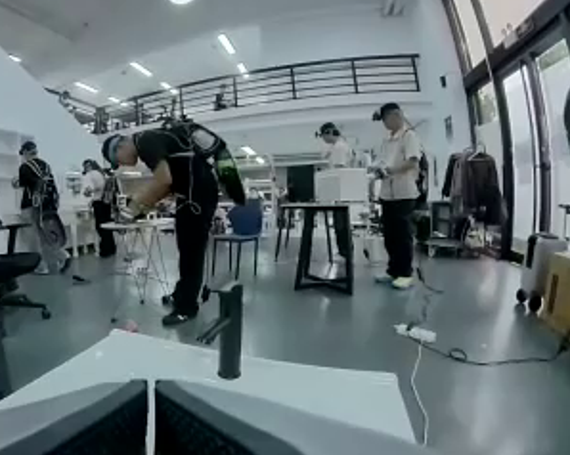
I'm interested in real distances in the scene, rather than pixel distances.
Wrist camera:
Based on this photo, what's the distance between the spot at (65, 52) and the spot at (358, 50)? 727 centimeters.
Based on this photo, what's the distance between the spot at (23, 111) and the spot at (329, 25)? 619 centimeters.
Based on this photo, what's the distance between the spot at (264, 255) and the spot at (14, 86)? 423 centimeters.
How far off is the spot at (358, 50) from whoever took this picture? 589 centimeters.
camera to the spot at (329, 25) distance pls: 592 centimeters.
